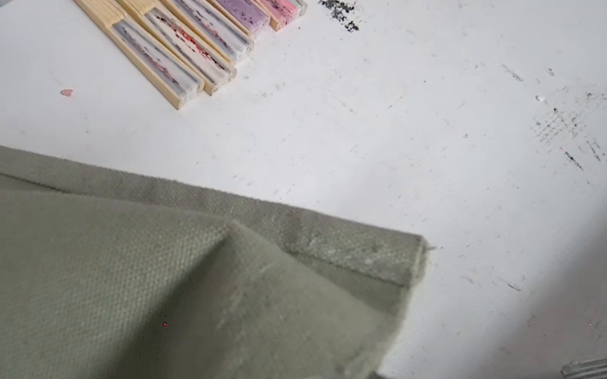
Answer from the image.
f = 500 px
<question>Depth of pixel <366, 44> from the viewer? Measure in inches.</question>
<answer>Roughly 19.7 in from the viewpoint.</answer>
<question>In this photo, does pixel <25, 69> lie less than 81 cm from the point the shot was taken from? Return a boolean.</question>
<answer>True</answer>
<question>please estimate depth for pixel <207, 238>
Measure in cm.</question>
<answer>It's roughly 10.8 cm from the lens.</answer>
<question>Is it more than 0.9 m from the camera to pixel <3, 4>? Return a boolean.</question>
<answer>False</answer>
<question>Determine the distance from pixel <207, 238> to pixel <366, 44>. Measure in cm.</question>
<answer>It's about 42.2 cm.</answer>
